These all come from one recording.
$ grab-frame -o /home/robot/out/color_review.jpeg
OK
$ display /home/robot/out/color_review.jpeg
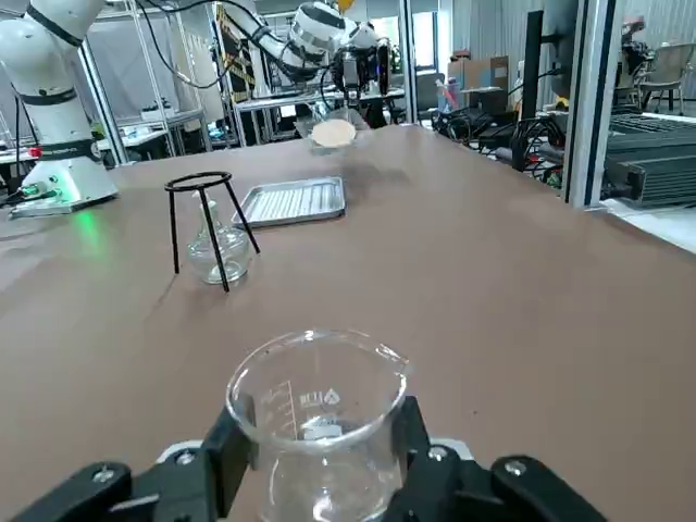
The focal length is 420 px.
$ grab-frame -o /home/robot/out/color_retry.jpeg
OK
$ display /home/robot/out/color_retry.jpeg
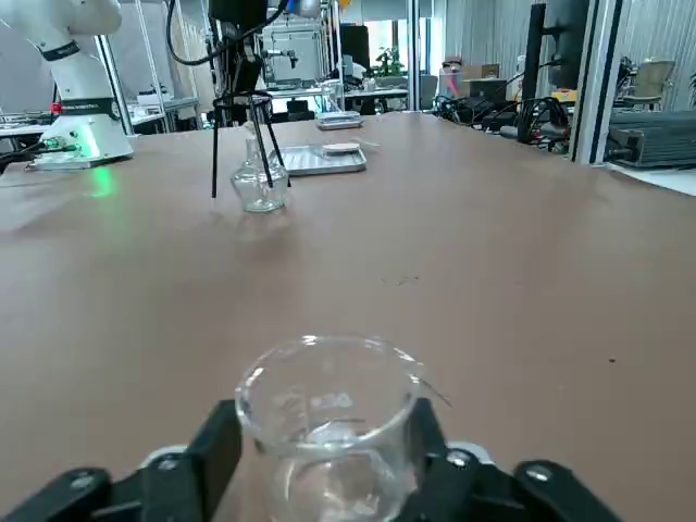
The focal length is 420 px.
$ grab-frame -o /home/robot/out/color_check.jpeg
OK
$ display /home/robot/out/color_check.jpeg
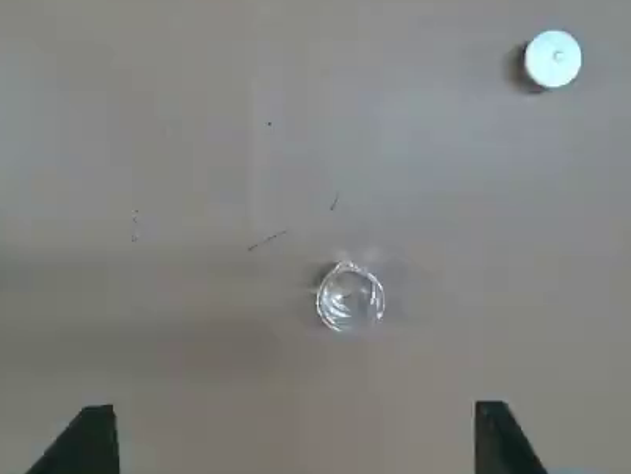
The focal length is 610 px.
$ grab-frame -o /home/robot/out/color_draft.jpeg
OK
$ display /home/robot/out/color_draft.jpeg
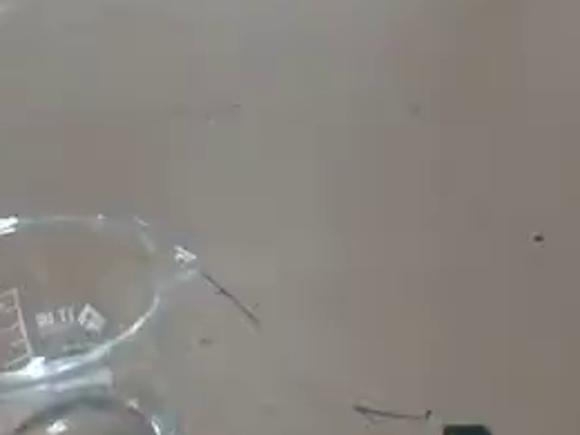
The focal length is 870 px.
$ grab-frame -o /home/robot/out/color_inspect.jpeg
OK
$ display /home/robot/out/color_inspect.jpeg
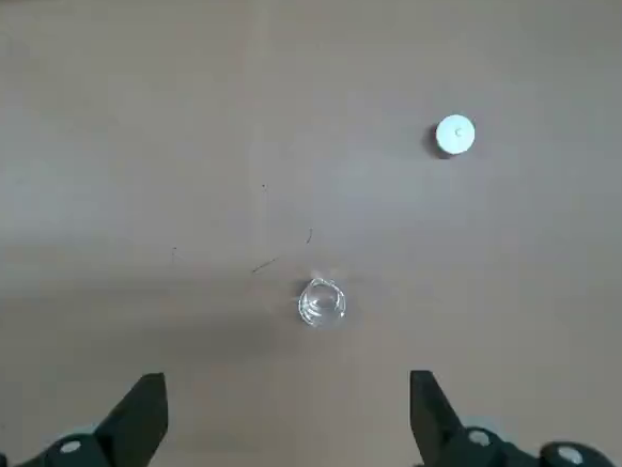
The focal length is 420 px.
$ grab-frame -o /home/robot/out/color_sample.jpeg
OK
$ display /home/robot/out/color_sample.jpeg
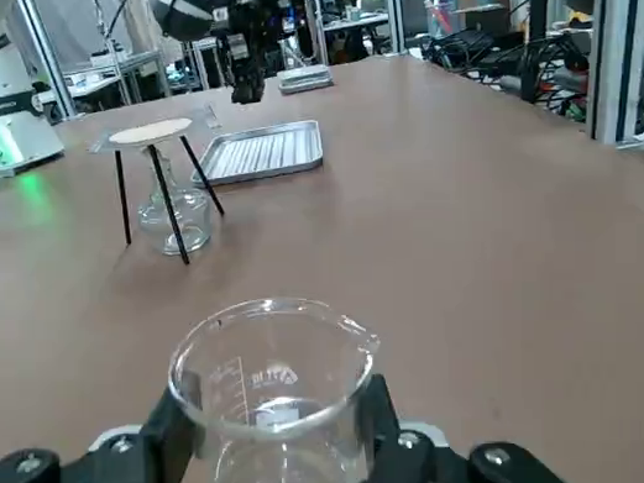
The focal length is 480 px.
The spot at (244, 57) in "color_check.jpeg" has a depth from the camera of 58.6 centimetres.
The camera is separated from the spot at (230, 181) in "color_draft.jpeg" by 34.7 centimetres.
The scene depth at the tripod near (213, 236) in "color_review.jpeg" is 49.1 centimetres.
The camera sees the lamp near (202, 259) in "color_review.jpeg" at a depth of 51.0 centimetres.
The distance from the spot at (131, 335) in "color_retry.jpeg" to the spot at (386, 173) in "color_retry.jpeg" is 53.1 centimetres.
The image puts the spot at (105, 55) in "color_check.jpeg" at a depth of 59.1 centimetres.
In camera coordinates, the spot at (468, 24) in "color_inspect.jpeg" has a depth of 58.2 centimetres.
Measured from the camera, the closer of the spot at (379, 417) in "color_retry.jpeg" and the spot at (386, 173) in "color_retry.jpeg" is the spot at (379, 417) in "color_retry.jpeg".
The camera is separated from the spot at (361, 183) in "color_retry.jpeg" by 68.1 centimetres.
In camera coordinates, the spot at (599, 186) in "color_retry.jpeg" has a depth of 57.9 centimetres.
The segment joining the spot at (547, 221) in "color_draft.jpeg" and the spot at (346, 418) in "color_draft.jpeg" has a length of 11.9 centimetres.
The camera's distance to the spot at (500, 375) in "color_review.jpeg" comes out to 32.0 centimetres.
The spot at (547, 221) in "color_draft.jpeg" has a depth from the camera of 31.7 centimetres.
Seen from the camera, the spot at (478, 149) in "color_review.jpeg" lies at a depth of 115.3 centimetres.
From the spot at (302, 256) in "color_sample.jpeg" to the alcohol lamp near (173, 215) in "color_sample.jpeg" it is 13.4 centimetres.
